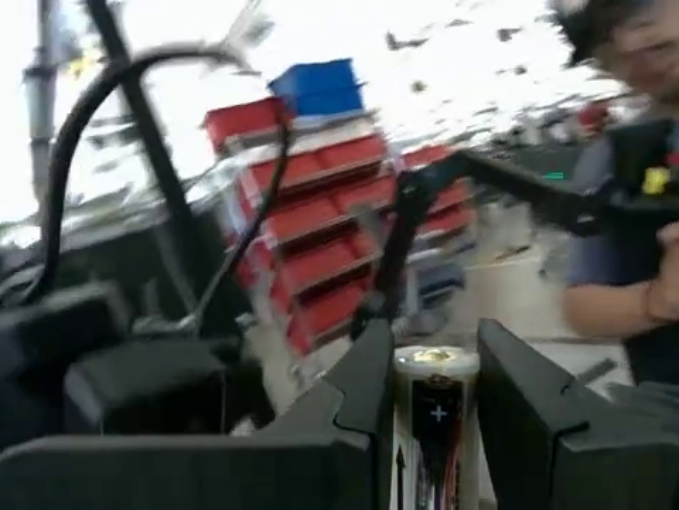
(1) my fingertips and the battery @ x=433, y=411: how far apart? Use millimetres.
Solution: Approximately 20 mm.
